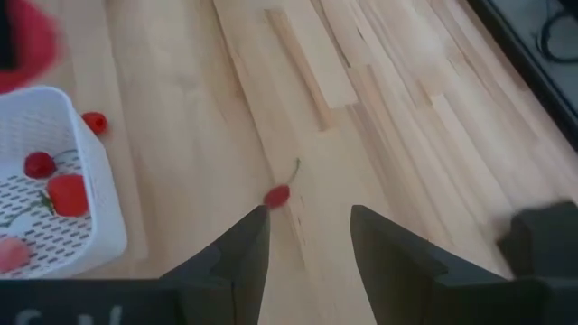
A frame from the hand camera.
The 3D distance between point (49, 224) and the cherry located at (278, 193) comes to 22.2 cm.
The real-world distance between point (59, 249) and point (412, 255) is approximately 31.8 cm.
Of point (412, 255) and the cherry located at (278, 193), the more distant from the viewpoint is the cherry located at (278, 193).
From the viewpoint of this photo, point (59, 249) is 26.8 cm away.
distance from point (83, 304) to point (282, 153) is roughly 29.9 cm
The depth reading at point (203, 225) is 29.4 cm.
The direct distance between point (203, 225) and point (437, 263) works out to 26.1 cm.
